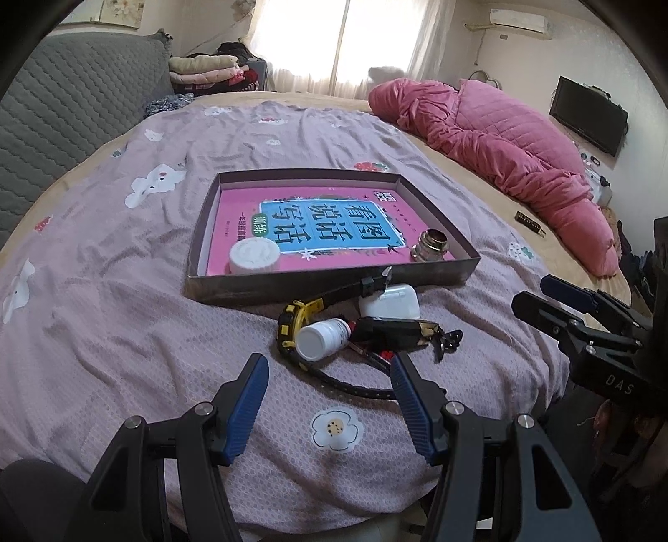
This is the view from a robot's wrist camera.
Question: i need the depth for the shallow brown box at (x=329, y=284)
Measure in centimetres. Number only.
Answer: 22.1

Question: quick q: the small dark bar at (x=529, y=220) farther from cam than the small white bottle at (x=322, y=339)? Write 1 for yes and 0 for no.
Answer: 1

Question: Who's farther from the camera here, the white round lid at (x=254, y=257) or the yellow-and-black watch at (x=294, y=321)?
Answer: white round lid

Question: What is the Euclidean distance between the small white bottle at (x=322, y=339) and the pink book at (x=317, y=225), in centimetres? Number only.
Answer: 17.1

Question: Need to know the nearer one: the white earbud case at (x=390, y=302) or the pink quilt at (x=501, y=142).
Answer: white earbud case

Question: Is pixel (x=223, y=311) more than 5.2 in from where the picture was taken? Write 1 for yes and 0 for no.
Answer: 1

